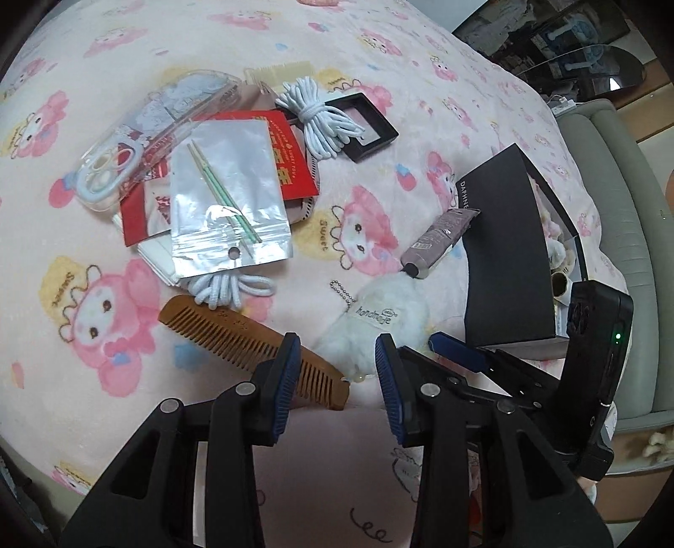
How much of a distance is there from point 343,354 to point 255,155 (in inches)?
5.97

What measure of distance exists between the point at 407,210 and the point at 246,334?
191mm

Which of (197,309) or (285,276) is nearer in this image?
(197,309)

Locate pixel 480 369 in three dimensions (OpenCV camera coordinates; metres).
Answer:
(0.120, 0.078, 0.181)

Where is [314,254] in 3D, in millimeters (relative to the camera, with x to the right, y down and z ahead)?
(-16, -15, 195)

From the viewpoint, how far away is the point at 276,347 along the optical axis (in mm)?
153

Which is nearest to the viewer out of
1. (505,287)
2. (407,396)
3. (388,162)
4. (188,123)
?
(407,396)

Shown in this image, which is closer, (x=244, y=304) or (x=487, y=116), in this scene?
(x=244, y=304)

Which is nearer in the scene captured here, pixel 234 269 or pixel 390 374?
pixel 390 374

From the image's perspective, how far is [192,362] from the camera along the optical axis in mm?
131

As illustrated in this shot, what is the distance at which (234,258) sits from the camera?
14.3 centimetres

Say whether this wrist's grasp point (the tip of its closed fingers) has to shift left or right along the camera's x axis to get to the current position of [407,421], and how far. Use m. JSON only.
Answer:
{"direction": "right", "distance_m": 0.022}

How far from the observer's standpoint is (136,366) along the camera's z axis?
0.113 metres

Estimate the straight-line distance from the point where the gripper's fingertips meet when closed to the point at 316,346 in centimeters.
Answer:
5.2

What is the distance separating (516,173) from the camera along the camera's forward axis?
0.234 meters

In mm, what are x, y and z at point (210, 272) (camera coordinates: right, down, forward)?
(-71, -1, 135)

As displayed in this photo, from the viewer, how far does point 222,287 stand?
144 millimetres

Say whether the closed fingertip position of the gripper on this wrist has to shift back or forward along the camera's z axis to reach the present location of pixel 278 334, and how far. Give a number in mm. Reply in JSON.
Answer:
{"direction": "forward", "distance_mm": 35}

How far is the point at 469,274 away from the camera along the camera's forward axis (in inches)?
10.74

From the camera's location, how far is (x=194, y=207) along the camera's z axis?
0.137 metres

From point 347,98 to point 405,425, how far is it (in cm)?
28.6

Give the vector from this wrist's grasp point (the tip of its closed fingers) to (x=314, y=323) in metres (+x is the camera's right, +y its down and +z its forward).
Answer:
(-0.014, 0.000, 0.052)

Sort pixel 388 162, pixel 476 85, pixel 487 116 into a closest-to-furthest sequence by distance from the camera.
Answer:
1. pixel 388 162
2. pixel 487 116
3. pixel 476 85

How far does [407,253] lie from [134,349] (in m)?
0.234

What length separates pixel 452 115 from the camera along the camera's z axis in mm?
330

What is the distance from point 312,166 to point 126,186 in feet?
0.481

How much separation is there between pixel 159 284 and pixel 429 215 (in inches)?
10.19
